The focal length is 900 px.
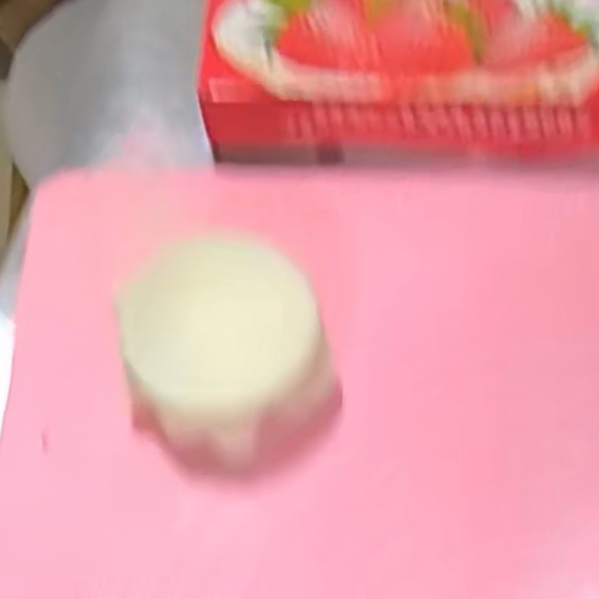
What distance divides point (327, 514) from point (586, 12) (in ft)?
0.770

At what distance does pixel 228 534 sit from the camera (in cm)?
31.8

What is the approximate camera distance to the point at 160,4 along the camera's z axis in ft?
1.471

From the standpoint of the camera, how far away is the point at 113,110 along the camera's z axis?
16.08 inches

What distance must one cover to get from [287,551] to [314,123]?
17.5 cm

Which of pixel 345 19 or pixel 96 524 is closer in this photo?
pixel 96 524

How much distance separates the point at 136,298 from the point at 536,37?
0.199 meters

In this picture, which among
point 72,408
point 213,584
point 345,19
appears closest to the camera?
point 213,584

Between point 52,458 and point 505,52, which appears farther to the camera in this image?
point 505,52

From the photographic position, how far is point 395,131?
1.259 feet

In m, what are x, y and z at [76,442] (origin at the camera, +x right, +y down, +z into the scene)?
(-0.085, 0.054, 0.339)

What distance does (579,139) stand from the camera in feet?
1.241

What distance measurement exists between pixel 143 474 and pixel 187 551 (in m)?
0.034

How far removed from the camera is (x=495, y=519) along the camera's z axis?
324 mm

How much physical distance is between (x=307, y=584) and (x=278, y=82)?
7.71 inches

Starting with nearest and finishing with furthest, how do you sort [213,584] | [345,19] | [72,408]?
1. [213,584]
2. [72,408]
3. [345,19]

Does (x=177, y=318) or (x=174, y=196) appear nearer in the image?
(x=177, y=318)

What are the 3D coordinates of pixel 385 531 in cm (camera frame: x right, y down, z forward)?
(3.1, 8.3, 32.3)

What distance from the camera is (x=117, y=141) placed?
411 mm

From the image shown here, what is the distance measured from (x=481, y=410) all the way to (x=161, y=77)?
0.700ft

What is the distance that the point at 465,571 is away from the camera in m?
0.316

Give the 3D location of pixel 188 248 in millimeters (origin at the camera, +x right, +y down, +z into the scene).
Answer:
(-41, -19, 332)

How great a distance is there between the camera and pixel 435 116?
37.6 cm
